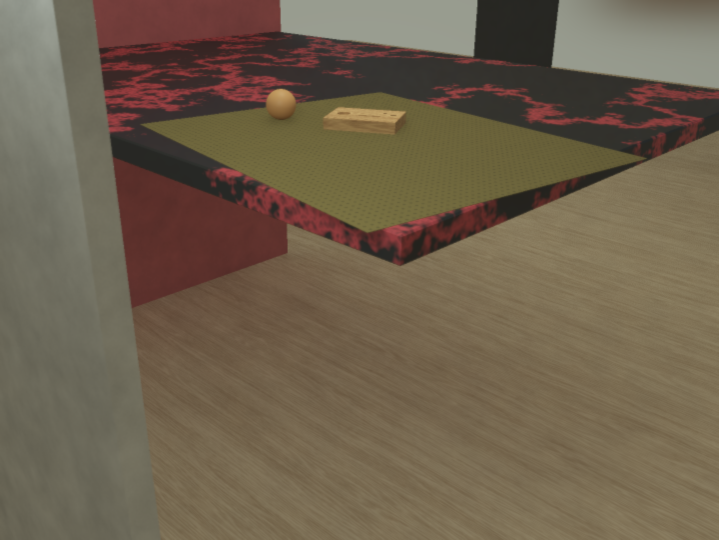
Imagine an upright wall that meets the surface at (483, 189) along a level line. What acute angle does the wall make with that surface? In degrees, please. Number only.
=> 90
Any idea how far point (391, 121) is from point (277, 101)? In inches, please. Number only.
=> 6.2
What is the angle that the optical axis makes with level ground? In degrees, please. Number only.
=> 24
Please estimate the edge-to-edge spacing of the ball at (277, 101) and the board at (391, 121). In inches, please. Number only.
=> 2.0
